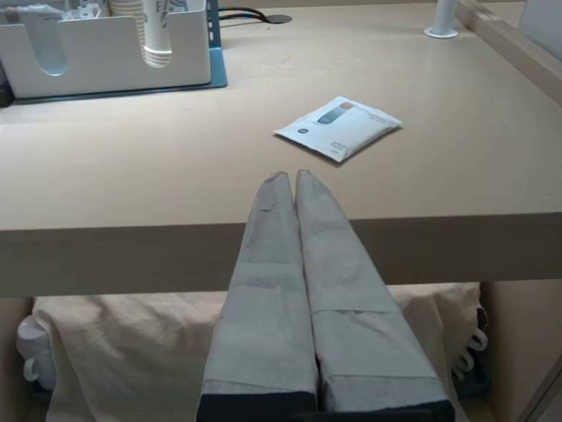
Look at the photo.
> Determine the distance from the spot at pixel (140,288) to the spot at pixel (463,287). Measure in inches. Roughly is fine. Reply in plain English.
The spot at pixel (463,287) lies at a distance from the spot at pixel (140,288) of about 20in.
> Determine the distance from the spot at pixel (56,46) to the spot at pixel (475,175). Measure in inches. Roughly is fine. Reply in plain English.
The spot at pixel (475,175) lies at a distance from the spot at pixel (56,46) of about 21in.
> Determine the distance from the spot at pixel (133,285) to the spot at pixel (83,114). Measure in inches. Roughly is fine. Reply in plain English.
The spot at pixel (83,114) lies at a distance from the spot at pixel (133,285) of about 10in.
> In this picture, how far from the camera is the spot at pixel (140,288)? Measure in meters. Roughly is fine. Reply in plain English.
The spot at pixel (140,288) has a depth from the camera of 0.48m.
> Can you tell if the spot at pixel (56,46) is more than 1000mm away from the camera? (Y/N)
N
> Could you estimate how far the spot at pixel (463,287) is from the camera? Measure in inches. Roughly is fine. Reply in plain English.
The camera is separated from the spot at pixel (463,287) by 30in.
